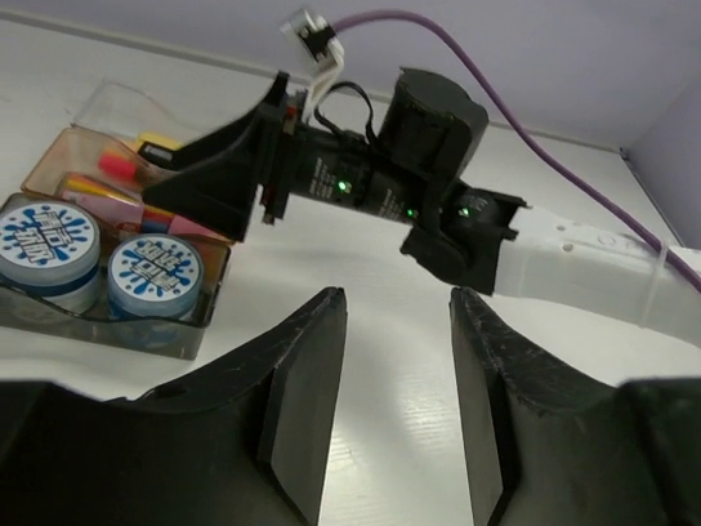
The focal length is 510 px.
how far forward along the tool axis is the dark grey box at (124, 333) relative to the finger tips
Answer: About 4.0 inches
Which side would I find the dark grey box at (124, 333) on relative to my fingers, left or right?
Answer: Left
